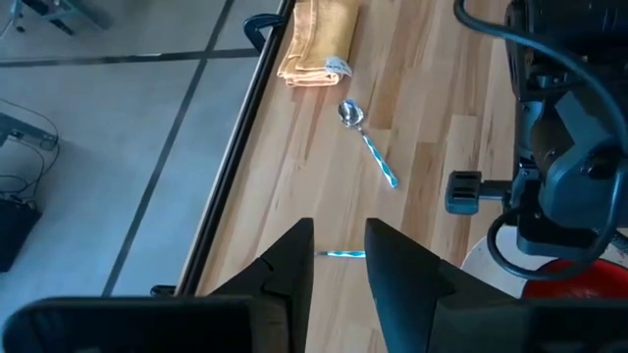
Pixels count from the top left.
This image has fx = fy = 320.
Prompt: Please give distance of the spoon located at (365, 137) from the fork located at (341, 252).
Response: 7.4 inches

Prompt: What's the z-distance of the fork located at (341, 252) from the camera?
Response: 18.6 inches

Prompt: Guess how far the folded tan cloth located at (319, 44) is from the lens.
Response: 23.6 inches

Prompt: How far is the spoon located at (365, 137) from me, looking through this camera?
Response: 20.5 inches

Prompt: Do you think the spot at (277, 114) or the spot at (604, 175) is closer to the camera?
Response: the spot at (604, 175)

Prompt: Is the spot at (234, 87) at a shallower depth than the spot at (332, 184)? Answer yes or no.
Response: no

